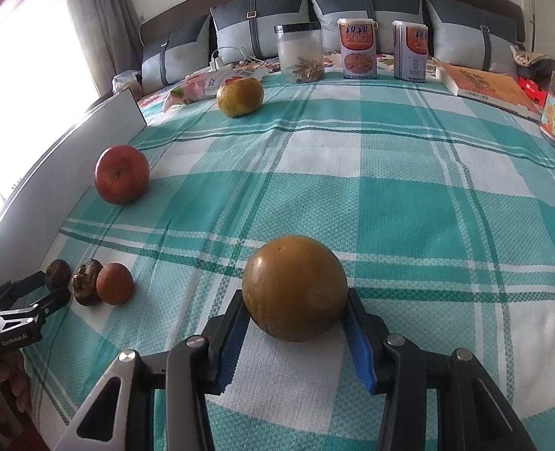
Query: Tell me the distance from the viewpoint to the surface at (247, 117). A rough figure will do.
Result: 30cm
Query: Range to the surface at (345, 88)? A rough figure will do.
Result: 32cm
Query: Please determine how far apart the surface at (461, 103) and the surface at (247, 117) are. A rough figure will do.
Result: 33cm
Query: Who's farther from the camera here, the surface at (488, 143) or the surface at (241, 424)?
Result: the surface at (488, 143)
Query: Please report the distance between the lens and the surface at (363, 191). A rough figure will do.
Result: 17cm
Query: Along the optical axis, what's the offset from the surface at (435, 349) to the surface at (461, 103)? A rough figure will do.
Result: 16cm
